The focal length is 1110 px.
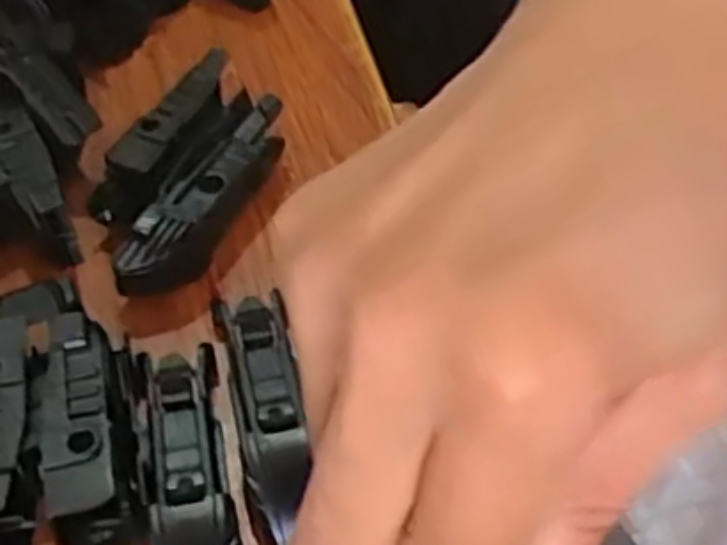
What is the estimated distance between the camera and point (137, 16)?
0.367 m

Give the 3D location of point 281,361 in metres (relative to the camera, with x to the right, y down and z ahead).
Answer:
(-0.020, 0.022, 0.270)

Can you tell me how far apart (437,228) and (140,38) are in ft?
0.763

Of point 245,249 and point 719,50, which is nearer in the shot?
point 719,50

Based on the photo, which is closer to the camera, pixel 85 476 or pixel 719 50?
pixel 719 50

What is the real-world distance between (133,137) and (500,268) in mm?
172

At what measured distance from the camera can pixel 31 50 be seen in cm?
31.9

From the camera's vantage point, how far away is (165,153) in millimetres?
300

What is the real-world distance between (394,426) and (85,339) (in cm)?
11.5

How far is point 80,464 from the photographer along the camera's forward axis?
23.1cm

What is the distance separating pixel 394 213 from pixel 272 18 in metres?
0.222

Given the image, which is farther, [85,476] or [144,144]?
[144,144]

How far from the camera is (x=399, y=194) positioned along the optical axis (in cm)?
17.4

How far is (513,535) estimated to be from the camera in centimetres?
16.5

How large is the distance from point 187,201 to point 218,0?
0.112 metres

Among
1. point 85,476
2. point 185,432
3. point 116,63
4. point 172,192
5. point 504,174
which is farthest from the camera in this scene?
point 116,63

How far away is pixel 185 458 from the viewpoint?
0.821ft

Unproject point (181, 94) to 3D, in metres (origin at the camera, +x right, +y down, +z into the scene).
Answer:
(-0.053, -0.051, 0.318)

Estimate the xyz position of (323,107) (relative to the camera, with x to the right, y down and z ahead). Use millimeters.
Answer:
(-13, -52, 348)

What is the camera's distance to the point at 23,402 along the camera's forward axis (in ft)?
0.810

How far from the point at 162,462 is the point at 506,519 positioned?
0.358 ft

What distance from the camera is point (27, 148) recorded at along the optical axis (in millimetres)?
302

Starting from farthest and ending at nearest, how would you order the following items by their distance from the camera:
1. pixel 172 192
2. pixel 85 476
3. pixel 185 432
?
pixel 172 192, pixel 185 432, pixel 85 476
